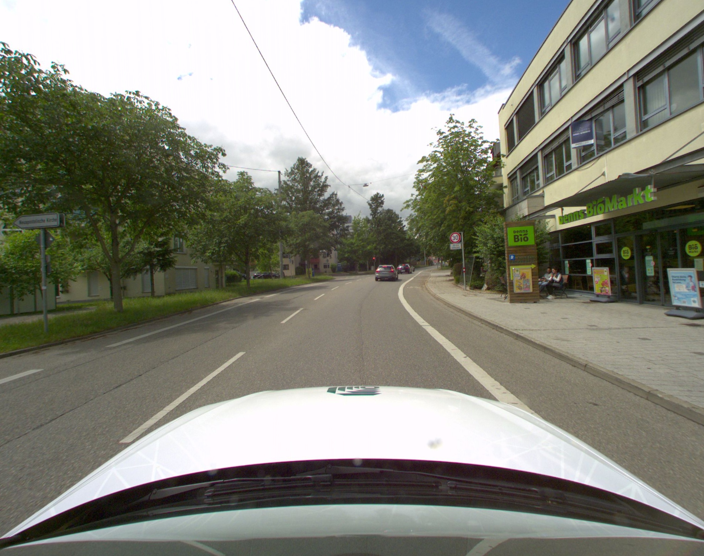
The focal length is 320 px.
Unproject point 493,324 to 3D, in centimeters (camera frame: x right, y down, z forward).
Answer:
(350, 113, 800)

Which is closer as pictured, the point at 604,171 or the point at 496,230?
the point at 604,171

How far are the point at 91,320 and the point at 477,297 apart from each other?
46.9 ft

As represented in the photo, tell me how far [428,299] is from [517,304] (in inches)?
154

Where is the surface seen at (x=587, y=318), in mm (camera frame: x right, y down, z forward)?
(5948, 1003, 8183)

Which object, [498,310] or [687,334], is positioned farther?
[498,310]

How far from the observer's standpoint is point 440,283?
24.6m

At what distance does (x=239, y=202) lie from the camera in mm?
20540

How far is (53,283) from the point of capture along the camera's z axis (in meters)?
15.0

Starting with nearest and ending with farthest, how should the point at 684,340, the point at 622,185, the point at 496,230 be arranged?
the point at 684,340, the point at 622,185, the point at 496,230

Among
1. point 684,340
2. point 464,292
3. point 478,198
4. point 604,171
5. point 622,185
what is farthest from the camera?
point 478,198

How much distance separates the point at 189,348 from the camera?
640 cm

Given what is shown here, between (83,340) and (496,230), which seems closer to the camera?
(83,340)

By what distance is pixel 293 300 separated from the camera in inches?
594

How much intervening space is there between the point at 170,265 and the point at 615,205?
24451mm

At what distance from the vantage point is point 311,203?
211 feet

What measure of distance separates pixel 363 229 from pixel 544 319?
173 feet

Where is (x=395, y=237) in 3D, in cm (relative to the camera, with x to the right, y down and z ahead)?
(981, -893, 7105)

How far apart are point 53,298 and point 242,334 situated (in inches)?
662

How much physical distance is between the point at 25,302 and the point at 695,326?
25.5 meters

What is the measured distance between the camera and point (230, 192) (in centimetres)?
1404

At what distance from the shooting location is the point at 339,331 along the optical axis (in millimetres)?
7488

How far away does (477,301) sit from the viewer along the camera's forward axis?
12.9 metres
